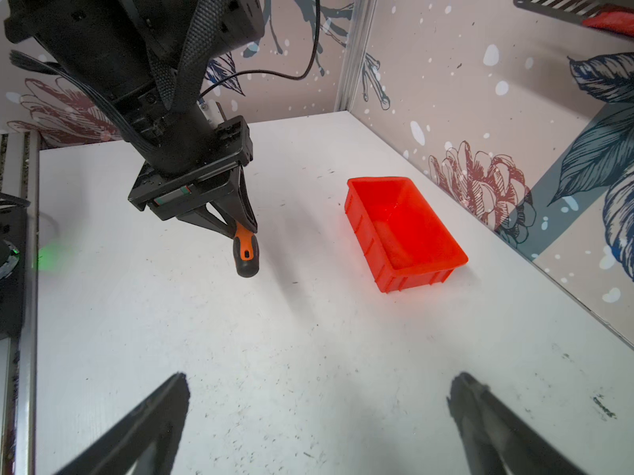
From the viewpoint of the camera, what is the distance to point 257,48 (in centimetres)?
62.2

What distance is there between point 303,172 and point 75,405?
1.516 feet

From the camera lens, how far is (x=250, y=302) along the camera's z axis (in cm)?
36.1

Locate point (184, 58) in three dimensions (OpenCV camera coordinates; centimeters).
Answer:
(-7.5, -9.5, 15.1)

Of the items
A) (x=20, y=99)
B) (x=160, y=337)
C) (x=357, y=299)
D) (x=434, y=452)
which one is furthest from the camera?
(x=20, y=99)

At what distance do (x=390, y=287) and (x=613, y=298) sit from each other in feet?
1.315

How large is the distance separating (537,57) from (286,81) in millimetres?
539

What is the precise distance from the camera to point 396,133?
719mm

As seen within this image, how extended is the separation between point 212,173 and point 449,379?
1.158 ft

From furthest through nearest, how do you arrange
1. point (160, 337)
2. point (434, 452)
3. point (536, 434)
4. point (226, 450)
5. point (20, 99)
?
1. point (20, 99)
2. point (160, 337)
3. point (434, 452)
4. point (226, 450)
5. point (536, 434)

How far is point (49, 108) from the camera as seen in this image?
0.499 m

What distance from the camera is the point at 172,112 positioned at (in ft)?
0.597

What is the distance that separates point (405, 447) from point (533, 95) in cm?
56.1

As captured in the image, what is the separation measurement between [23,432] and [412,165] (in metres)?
0.725

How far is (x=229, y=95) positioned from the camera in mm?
658

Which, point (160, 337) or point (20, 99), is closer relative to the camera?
point (160, 337)

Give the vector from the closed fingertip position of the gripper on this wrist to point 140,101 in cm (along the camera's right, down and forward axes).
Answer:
(-11.4, -13.1, 7.7)

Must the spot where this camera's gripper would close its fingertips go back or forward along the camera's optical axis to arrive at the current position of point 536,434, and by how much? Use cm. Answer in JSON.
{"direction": "back", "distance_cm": 2.9}

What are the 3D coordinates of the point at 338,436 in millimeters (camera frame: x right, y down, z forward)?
(23, 194, 281)

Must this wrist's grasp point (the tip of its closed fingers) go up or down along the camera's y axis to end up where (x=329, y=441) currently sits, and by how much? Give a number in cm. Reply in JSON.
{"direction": "down", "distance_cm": 14.8}

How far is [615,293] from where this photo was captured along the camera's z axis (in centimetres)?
44.1

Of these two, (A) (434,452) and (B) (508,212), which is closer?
(A) (434,452)

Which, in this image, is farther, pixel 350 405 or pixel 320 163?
pixel 320 163

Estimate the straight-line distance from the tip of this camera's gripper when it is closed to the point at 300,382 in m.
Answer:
0.239

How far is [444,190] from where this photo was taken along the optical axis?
647mm

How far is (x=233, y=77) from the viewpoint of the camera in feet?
2.086

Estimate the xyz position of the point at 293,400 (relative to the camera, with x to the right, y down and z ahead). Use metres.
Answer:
(-0.025, 0.167, 0.296)
